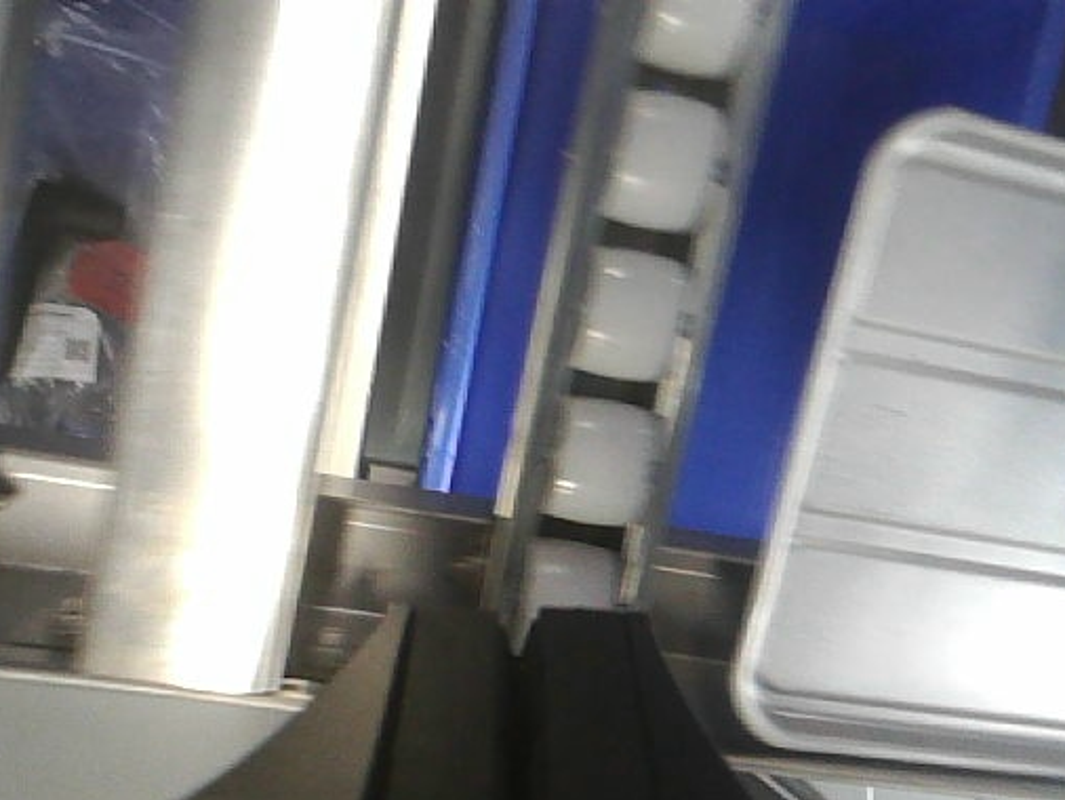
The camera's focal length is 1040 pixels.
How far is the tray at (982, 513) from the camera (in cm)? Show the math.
Physical span ≈ 15.2 cm
Edges: (954, 789), (1022, 131)
Span in pixels = √((1022 - 954)² + (789 - 131)²) = 662 px
Depth = focal length × physical span / span in pixels = 1040 × 15.2 / 662 = 23.9 cm
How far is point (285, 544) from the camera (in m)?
0.215
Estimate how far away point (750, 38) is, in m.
0.239
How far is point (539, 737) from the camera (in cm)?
9.0
